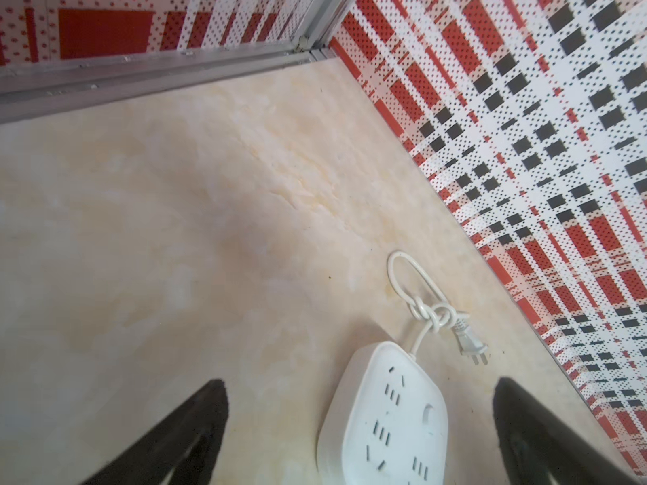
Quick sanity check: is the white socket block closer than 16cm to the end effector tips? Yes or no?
yes
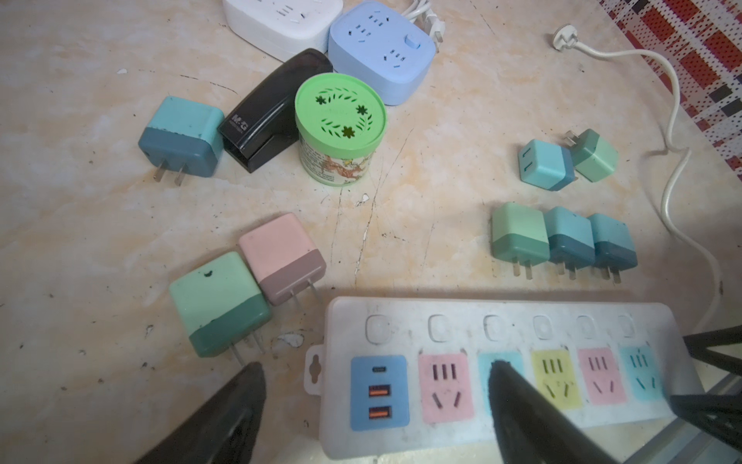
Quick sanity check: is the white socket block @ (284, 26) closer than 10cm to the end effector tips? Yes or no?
no
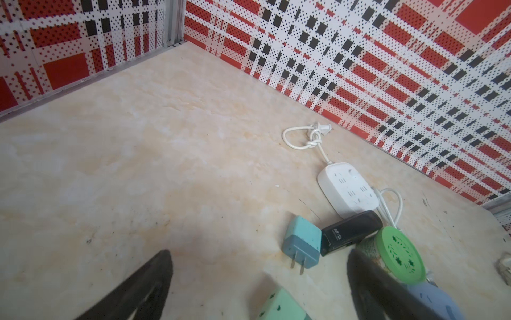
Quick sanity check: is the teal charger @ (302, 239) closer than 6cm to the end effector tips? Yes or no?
no
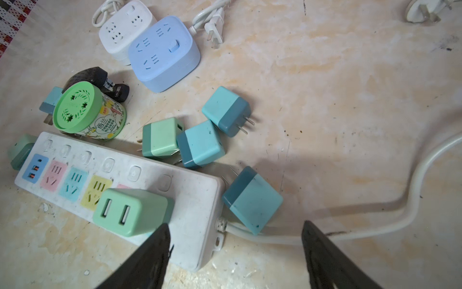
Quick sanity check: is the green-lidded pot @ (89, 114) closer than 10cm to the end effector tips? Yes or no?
no
